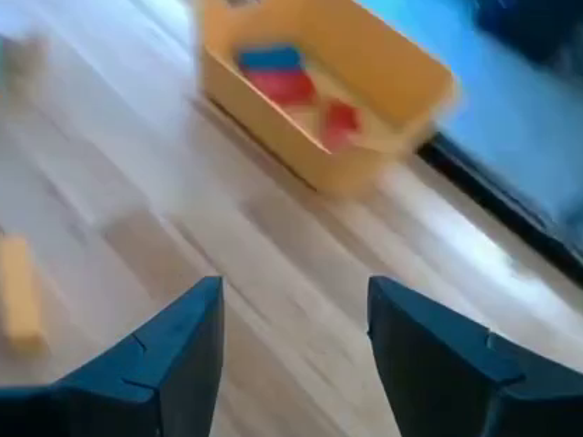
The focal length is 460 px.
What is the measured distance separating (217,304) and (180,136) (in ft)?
0.95

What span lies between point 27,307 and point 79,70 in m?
0.23

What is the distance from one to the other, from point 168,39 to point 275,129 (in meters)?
0.16

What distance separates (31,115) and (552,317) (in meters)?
0.43

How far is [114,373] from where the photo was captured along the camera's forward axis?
0.200 feet

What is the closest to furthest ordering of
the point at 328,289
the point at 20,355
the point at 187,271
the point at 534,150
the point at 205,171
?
the point at 20,355 < the point at 187,271 < the point at 328,289 < the point at 205,171 < the point at 534,150

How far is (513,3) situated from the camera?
7.880 ft

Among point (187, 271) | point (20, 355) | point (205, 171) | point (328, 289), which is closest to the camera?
point (20, 355)

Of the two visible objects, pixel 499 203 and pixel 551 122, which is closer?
pixel 499 203

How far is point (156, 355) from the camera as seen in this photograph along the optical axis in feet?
0.22

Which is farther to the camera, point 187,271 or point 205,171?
point 205,171

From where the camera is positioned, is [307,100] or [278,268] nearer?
[278,268]

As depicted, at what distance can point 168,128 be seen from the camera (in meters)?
0.36

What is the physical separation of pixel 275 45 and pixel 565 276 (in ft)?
1.09

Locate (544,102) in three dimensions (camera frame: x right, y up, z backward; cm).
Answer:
(122.9, 56.6, -231.2)

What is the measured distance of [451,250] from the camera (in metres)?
0.38

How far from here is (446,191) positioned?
0.42 metres

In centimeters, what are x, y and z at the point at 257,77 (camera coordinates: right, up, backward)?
(-3.1, 12.5, -40.3)

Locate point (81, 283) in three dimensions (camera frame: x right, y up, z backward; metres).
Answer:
(-0.128, -0.040, -0.269)

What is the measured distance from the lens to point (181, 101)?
1.260 feet

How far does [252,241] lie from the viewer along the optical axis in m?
0.33

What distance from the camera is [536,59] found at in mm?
2492

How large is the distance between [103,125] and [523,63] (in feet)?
8.69
